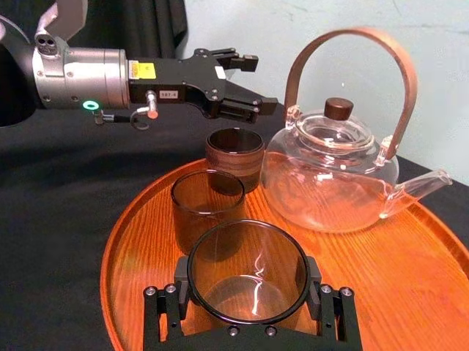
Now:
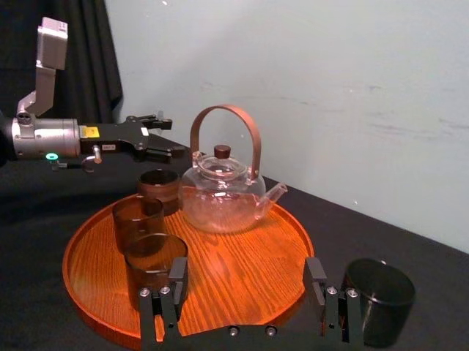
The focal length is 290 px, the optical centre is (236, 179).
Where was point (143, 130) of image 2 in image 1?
[218, 70]
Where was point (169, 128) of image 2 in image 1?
[253, 69]
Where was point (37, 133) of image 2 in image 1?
[67, 69]
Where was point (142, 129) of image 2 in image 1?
[217, 68]
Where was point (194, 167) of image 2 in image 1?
[288, 128]
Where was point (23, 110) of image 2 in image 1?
[43, 31]
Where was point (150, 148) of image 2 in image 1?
[228, 99]
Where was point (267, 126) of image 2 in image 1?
[384, 70]
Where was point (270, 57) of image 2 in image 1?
out of view
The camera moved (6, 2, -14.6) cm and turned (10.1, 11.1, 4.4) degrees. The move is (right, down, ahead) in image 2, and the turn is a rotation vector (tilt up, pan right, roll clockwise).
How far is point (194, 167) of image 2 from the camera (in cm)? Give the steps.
In image 1: (288, 128)
Lens distortion: small
Corrected for the turn = (288, 128) rotated by (-10.1, -11.1, -4.4) degrees = (229, 179)
Disparity in x = 229 - 194 = 35 px
Pixels from centre = 229 - 236 = -7 px
Depth = (focal length × move right - pixels from centre × move ahead) / disparity = (290 × 6 - (-7) × (-14.6)) / 35 = (1740 - 102.2) / 35 = 1637.8 / 35 = 46.8 cm
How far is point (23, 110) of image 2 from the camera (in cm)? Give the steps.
In image 1: (43, 31)
Lens distortion: small
Corrected for the turn = (43, 31) rotated by (-10.1, -11.1, -4.4) degrees = (-43, 91)
Disparity in x = -43 - 23 = -66 px
Pixels from centre = -43 - 236 = -279 px
Depth = (focal length × move right - pixels from centre × move ahead) / disparity = (290 × 6 - (-279) × (-14.6)) / (-66) = (1740 - 4073.4) / (-66) = -2333.4 / (-66) = 35.4 cm
